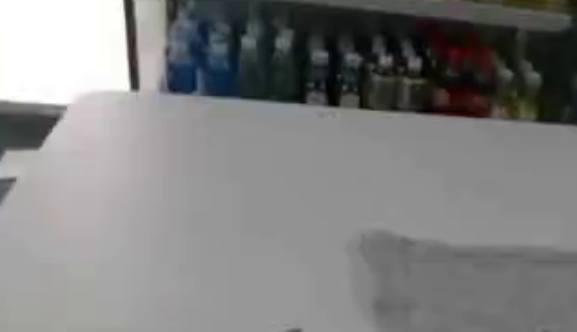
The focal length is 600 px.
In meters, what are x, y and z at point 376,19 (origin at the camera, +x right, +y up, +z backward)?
(0.221, 0.364, -1.490)

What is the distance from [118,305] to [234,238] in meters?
0.084

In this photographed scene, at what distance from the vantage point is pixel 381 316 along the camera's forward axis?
33.5 centimetres

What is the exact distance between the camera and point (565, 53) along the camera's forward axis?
1.318 meters

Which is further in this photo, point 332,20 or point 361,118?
point 332,20

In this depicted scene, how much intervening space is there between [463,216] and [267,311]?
17.3 centimetres

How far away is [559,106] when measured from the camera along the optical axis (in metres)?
1.333

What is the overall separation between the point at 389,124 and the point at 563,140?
174 mm

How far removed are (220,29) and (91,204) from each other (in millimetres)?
1035

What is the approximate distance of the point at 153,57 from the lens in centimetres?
139.0

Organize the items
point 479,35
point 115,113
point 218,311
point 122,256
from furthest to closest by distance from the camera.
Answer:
point 479,35 → point 115,113 → point 122,256 → point 218,311

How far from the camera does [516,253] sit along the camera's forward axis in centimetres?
39.1

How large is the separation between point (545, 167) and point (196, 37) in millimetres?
1025

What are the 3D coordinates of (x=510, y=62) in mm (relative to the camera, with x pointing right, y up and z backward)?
(544, 255, -1416)

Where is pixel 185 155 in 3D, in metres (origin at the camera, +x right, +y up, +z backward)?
(-0.076, 0.008, -0.480)

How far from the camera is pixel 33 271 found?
0.357 m

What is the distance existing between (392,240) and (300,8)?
3.797 ft

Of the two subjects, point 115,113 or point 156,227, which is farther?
point 115,113

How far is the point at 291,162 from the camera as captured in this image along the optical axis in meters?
0.482

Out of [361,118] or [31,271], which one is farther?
[361,118]

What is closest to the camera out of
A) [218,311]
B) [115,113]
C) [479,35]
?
[218,311]

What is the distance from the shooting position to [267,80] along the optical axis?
133.9 centimetres

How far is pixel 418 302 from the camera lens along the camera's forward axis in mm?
346
